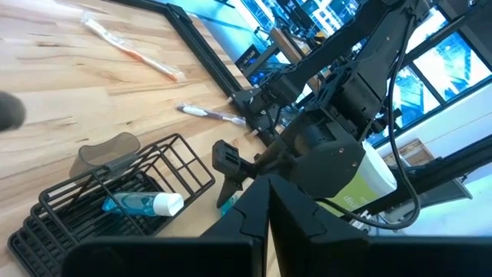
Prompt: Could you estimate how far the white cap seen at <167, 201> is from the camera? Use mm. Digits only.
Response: 241

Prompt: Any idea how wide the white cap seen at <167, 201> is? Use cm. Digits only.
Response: 2.9

